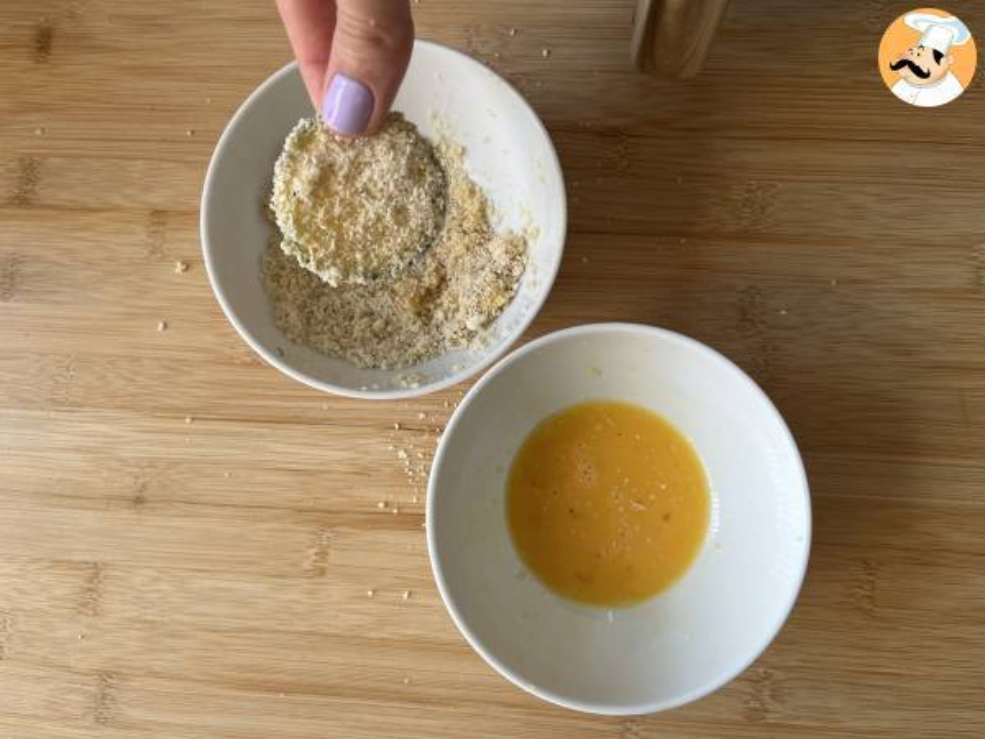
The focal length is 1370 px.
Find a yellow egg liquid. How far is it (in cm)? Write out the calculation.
Pixel: (608, 503)
Edges: (547, 417), (667, 587)
Span in the image = √((667 - 547)² + (587 - 417)²) = 208 px
Real span ≈ 6.9 cm
Depth = focal length · real span / span in the image = 1370 · 6.9 / 208 = 45.4 cm
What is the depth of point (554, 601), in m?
0.453
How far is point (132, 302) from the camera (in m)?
0.482
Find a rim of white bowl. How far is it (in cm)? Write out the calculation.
Pixel: (593, 703)
Edges: (609, 322), (626, 713)
Span in the image = √((626 - 609)² + (713 - 322)²) = 391 px
Real span ≈ 12.0 cm
Depth = focal length · real span / span in the image = 1370 · 12.0 / 391 = 42.0 cm
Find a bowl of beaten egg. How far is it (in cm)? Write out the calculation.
Pixel: (618, 518)
Edges: (545, 337), (687, 702)
Span in the image = √((687 - 545)² + (702 - 337)²) = 392 px
Real span ≈ 12.8 cm
Depth = focal length · real span / span in the image = 1370 · 12.8 / 392 = 44.7 cm
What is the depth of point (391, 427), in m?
0.467
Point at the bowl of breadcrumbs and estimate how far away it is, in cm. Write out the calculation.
Pixel: (384, 229)
Edges: (210, 275), (562, 183)
Span in the image = √((562 - 210)² + (275 - 183)²) = 364 px
Real span ≈ 12.1 cm
Depth = focal length · real span / span in the image = 1370 · 12.1 / 364 = 45.5 cm
